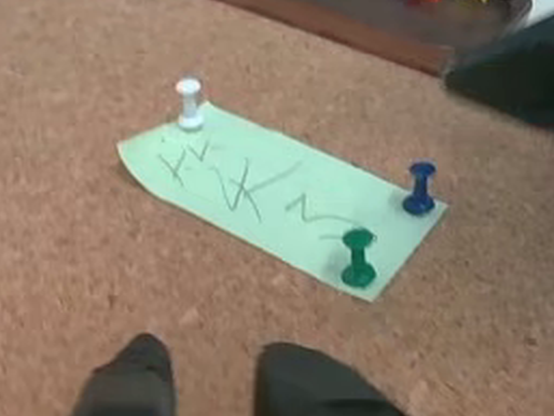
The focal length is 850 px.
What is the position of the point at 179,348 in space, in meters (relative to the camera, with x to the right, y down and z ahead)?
(-0.020, 0.028, 0.170)

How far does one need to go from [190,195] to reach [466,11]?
18.2 cm

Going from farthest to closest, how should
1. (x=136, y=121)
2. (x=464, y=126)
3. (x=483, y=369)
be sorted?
1. (x=464, y=126)
2. (x=136, y=121)
3. (x=483, y=369)

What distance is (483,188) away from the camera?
243 millimetres

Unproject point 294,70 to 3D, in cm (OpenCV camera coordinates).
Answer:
(0.5, -4.4, 28.2)

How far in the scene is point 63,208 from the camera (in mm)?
200

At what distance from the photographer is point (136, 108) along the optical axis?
0.801 ft

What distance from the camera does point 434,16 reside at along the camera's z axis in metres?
0.341

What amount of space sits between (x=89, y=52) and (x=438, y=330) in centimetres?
14.3

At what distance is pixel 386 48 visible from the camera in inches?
11.96

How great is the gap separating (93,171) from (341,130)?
0.252ft

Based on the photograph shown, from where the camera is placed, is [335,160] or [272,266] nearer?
[272,266]

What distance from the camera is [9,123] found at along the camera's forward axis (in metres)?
0.226

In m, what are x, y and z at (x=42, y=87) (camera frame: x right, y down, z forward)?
(-0.068, -0.035, 0.245)

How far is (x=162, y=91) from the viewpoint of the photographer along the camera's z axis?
25.5 cm

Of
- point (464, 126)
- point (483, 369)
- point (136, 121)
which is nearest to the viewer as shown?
point (483, 369)

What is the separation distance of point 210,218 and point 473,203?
73 mm

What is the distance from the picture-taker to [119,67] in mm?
262

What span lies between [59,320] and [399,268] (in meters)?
0.082

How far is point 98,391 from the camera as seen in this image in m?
0.083

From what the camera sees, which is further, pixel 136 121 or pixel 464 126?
pixel 464 126
